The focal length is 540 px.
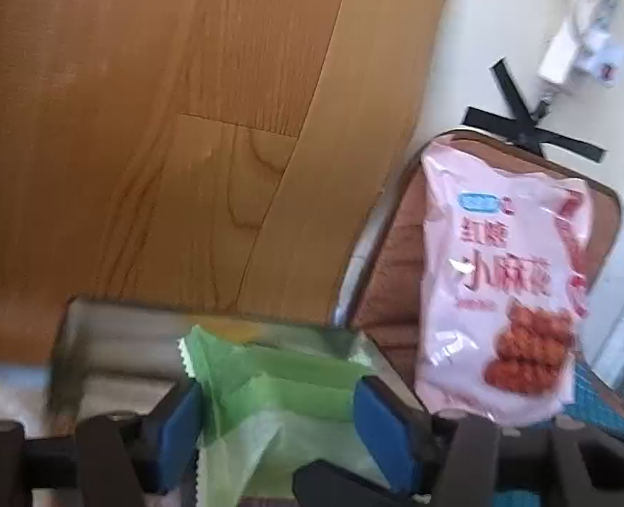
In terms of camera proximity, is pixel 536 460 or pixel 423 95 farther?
pixel 423 95

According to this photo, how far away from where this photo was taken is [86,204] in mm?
355

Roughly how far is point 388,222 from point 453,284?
0.083 meters

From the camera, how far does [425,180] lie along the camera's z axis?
456mm

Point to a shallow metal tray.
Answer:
(128, 338)

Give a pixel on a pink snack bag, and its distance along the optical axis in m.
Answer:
[504, 289], 0.426 m

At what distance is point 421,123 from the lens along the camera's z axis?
0.448m

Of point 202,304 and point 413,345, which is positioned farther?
point 413,345

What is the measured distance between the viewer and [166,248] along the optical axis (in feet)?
1.320

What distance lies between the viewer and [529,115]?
0.490 m

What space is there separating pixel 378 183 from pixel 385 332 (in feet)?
0.508

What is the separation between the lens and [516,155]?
47.8 centimetres

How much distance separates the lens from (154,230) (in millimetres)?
389

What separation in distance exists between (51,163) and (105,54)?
8.2 centimetres

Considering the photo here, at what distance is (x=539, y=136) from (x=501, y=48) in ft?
0.352

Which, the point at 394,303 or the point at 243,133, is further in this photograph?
the point at 394,303

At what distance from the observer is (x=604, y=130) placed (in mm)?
557

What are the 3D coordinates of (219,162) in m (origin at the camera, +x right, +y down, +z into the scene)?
(-0.066, -0.065, 0.376)

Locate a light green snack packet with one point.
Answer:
(266, 396)

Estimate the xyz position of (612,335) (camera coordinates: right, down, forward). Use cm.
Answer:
(42.9, 11.4, 67.6)
